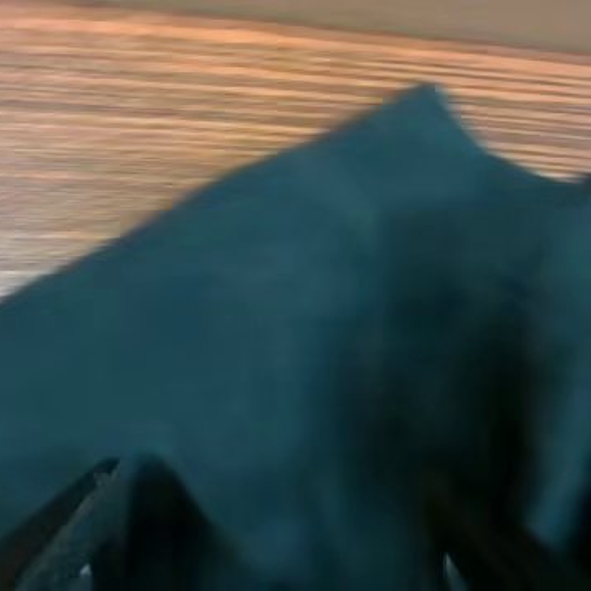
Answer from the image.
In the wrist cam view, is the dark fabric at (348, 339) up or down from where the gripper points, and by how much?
Offset is 10 millimeters up.

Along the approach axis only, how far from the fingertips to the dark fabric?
Roughly 35 millimeters.

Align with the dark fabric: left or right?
That's right.

